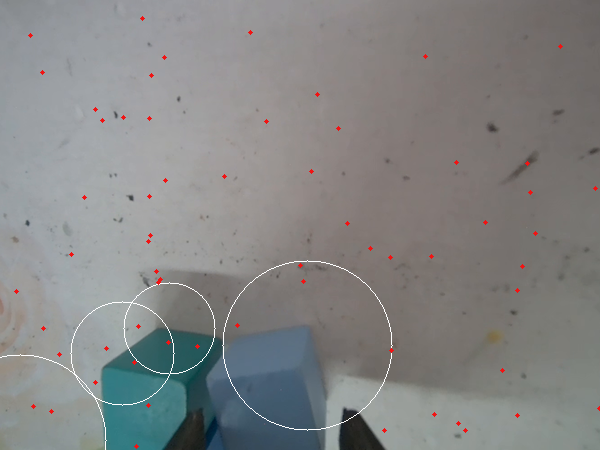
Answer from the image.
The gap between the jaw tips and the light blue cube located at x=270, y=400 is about 13 mm.
